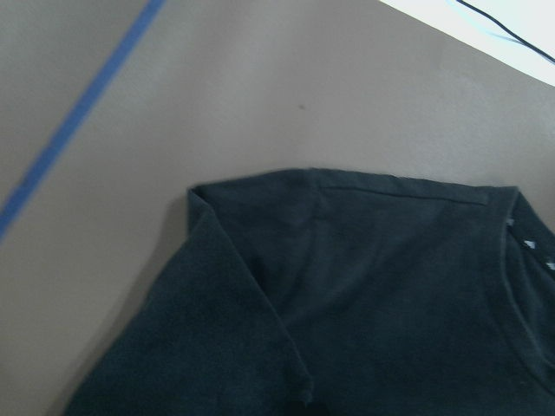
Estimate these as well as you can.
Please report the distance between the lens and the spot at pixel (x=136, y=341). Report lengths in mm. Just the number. 205
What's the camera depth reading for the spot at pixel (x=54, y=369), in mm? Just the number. 203
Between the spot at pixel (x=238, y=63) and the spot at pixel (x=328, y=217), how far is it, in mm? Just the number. 121
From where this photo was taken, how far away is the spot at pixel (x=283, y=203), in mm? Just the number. 244
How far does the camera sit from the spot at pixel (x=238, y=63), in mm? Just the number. 273
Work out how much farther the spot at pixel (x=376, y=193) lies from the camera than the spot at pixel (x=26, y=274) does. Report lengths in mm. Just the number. 46
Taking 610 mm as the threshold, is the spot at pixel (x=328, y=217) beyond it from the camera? No.
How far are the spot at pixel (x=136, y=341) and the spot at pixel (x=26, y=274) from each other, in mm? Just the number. 70
